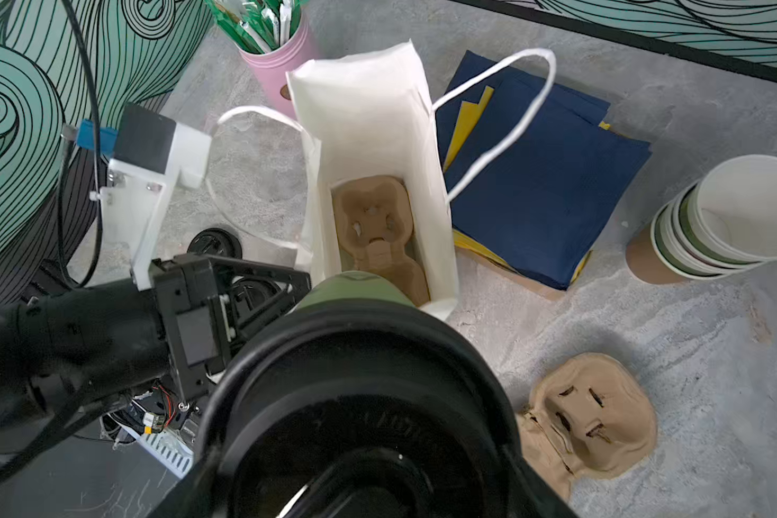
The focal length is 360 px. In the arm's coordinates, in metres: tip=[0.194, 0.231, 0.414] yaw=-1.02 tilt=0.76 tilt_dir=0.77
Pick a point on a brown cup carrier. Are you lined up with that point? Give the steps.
Brown cup carrier: at (588, 421)
Going straight down, the gripper lands at: (354, 470)
Gap right in the image ≈ 0.196 m
Gap up in the image ≈ -0.031 m (as if seen from straight overhead; perspective puts the point's pixel above the landing spot)
Image right, in the arm's axes = (cos(yaw), sin(yaw)) = (cos(-1.02), sin(-1.02)) = (0.523, -0.852)
Image up, in the arm's axes = (-sin(yaw), cos(yaw)) = (0.852, 0.523)
Move = gap right × image right + gap up × image up = 0.196 × (0.523, -0.852) + (-0.031) × (0.852, 0.523) = (0.076, -0.183) m
Goal = tip + move = (0.194, 0.231) + (0.076, -0.183) = (0.270, 0.048) m
Distance to move = √(0.076² + (-0.183)²) = 0.198 m
Lined up (within 0.02 m)? 0.198 ≥ 0.02, so no
